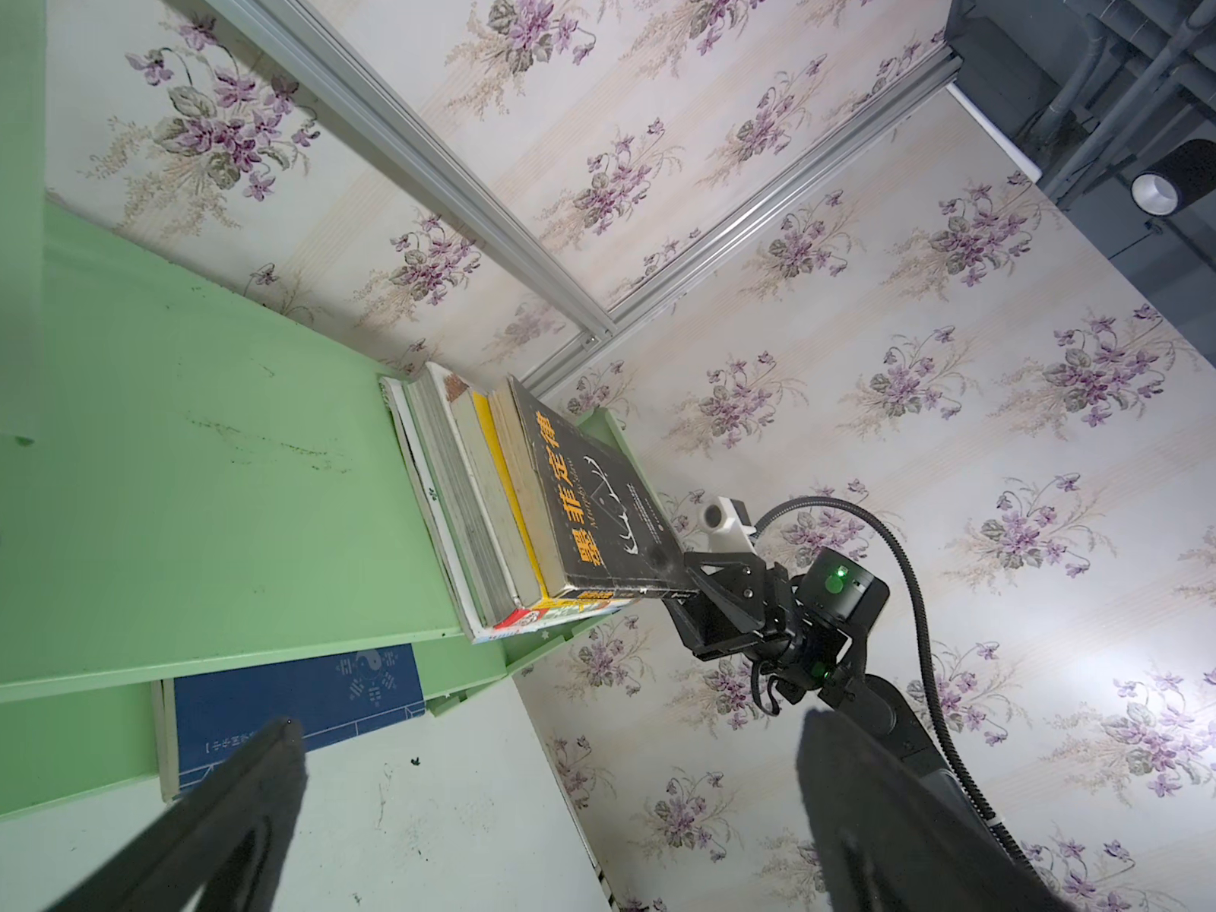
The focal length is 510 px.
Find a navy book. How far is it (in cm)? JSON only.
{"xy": [346, 695], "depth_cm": 36.5}
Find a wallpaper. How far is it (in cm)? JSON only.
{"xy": [919, 359], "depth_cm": 69.3}
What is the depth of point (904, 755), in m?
0.419
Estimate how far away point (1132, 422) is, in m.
0.604
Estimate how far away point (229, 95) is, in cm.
35.8
